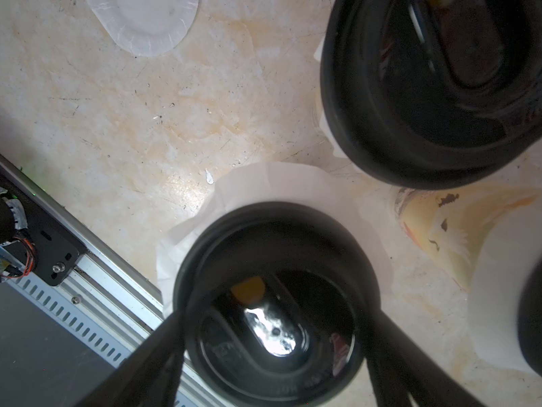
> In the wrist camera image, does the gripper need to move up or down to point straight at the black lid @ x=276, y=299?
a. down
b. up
b
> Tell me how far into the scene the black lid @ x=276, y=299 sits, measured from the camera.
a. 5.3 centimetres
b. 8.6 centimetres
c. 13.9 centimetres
b
